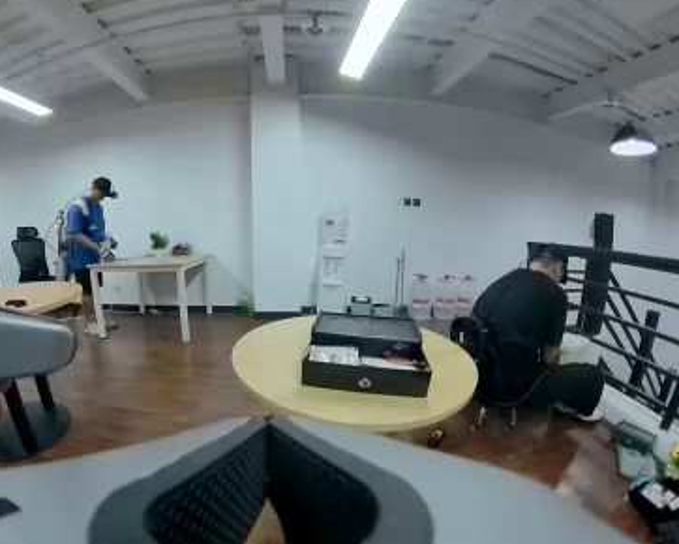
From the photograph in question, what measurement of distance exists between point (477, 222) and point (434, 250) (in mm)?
671

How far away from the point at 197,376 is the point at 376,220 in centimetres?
245.3

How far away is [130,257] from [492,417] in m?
3.597

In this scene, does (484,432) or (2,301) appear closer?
(2,301)

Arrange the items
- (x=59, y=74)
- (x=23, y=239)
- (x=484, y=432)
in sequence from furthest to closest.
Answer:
(x=23, y=239), (x=59, y=74), (x=484, y=432)

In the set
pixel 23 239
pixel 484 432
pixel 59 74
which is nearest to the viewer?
pixel 484 432

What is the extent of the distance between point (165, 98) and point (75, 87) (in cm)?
124.7

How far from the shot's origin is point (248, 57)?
8.385 ft

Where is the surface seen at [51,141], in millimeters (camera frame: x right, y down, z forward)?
(-3637, -1832, 2320)

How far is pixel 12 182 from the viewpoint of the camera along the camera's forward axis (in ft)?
7.302

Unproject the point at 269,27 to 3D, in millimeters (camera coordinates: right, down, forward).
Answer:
(-429, -1902, 1766)

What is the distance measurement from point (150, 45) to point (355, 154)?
243.6 centimetres

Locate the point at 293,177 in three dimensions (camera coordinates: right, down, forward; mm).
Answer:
(-457, -1007, 2902)

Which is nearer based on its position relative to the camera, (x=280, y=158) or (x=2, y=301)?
(x=2, y=301)

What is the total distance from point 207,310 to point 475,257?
10.877 feet

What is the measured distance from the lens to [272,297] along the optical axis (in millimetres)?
3074

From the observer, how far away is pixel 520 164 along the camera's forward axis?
343.9 cm

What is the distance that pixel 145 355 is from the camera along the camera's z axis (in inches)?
74.05

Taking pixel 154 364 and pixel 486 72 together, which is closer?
pixel 154 364

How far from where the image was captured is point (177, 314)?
2932mm

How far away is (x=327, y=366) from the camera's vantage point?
0.507 meters

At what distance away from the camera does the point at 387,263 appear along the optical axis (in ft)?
10.954

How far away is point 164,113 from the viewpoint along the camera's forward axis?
2.644 metres
